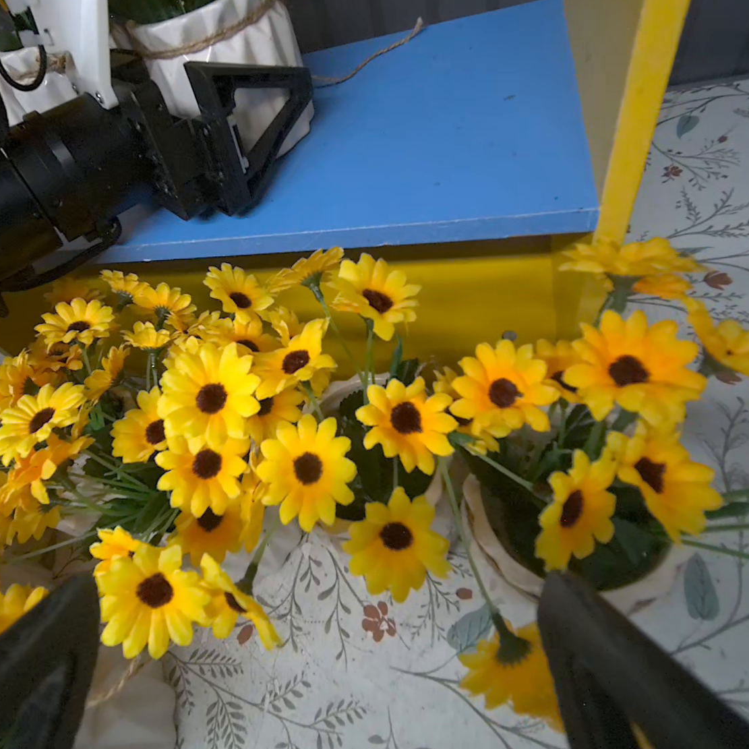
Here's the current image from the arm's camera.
Input: how much to move the arm left or right and up or down so it lines up with the white ribbed pot at column 263, row 44
Output: Move 39 mm left and 114 mm up.
Input: Where do I need to move, side to side and up and down, to be pointing at the blue board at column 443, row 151?
Output: You'd go 60 mm right and 65 mm up.
Input: How far does the TCP still need to travel forward to reach the level of the blue board?
Output: Roughly 196 mm ahead of the tips.
Input: Please report the left/right offset of the sunflower at column 394, row 547 from the gripper.
Output: About 23 mm right.
Input: How far is the white ribbed pot at column 263, row 44 beyond where the jaws currently end, along the gripper axis?
Output: About 240 mm, forward only.
